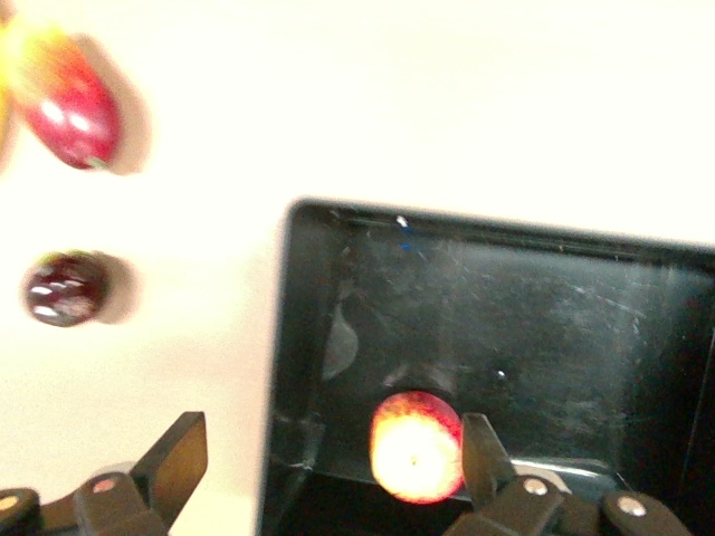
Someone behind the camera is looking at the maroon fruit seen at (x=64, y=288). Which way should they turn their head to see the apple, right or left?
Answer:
right
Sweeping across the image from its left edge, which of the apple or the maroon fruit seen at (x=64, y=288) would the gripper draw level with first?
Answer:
the maroon fruit
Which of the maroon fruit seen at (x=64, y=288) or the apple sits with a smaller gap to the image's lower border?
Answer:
the apple
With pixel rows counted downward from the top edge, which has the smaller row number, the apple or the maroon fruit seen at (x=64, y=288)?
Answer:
the maroon fruit
